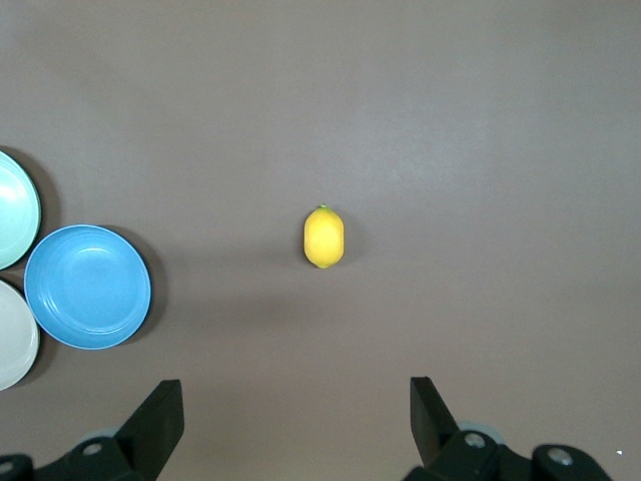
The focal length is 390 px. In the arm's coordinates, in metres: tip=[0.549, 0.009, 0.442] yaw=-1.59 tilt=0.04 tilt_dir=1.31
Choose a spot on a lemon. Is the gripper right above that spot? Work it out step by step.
Lemon: pixel (324, 224)
Spot straight below the gripper: (324, 254)
Offset right in the image ≈ 0.000 m
Offset up in the image ≈ 0.042 m
Image right, in the arm's axes = (cos(yaw), sin(yaw)) = (cos(-1.59), sin(-1.59)) = (-0.019, -1.000)
Image up, in the arm's axes = (-sin(yaw), cos(yaw)) = (1.000, -0.019)
Move = offset right × image right + offset up × image up = 0.000 × (-0.019, -1.000) + 0.042 × (1.000, -0.019) = (0.042, -0.001) m
Target = tip + move = (0.549, 0.009) + (0.042, -0.001) = (0.591, 0.008) m
Distance to move = √(0.042² + (-0.001)²) = 0.042 m
Lined up (within 0.02 m)? 0.042 ≥ 0.02, so no
